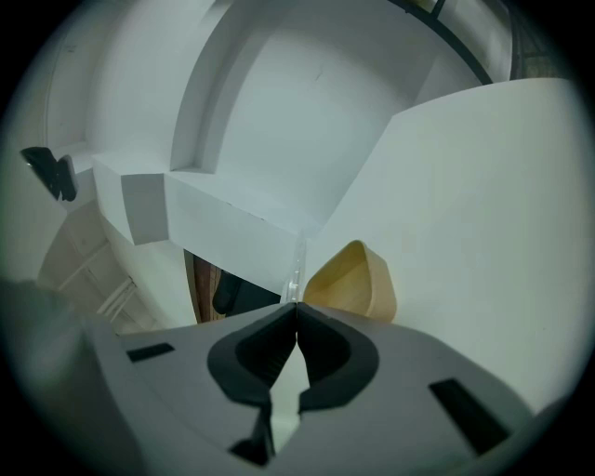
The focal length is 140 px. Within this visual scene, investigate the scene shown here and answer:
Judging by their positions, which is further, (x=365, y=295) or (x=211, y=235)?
(x=211, y=235)

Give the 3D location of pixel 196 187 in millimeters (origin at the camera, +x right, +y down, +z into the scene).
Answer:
(-398, -193, 475)

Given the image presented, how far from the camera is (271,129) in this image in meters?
0.50

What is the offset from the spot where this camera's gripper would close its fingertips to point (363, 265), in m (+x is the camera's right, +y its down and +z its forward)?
(0.108, -0.008, 0.090)

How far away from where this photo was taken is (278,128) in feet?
1.63

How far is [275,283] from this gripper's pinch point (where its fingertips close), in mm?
618

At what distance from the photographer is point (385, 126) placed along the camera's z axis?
1.419 feet

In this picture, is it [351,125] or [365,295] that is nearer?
[365,295]

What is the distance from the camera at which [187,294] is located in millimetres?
1060

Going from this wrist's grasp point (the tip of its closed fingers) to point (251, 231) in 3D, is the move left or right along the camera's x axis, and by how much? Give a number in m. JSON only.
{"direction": "left", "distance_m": 0.172}

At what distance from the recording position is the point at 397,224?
0.563 feet

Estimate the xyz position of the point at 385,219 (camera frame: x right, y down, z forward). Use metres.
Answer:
(0.141, -0.025, 0.201)

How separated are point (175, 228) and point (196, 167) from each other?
0.33m

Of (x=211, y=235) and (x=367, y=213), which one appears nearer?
(x=367, y=213)

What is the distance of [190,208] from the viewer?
1.723 feet

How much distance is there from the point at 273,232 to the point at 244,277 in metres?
0.35

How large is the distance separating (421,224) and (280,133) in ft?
1.95

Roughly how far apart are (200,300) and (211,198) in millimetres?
1438

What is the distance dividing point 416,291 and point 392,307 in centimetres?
2.8

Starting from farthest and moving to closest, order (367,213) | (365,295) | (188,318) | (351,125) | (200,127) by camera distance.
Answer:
(188,318), (200,127), (351,125), (367,213), (365,295)

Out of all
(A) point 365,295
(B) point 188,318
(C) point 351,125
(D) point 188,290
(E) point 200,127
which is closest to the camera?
(A) point 365,295

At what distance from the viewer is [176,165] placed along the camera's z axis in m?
0.49

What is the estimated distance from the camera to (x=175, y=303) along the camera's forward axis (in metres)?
1.28

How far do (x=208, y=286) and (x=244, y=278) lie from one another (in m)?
0.75

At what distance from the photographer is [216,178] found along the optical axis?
603 millimetres

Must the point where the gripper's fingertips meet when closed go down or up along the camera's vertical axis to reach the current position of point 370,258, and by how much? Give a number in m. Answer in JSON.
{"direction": "up", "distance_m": 0.028}

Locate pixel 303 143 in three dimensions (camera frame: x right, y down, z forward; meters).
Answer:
(0.029, -0.380, 0.518)
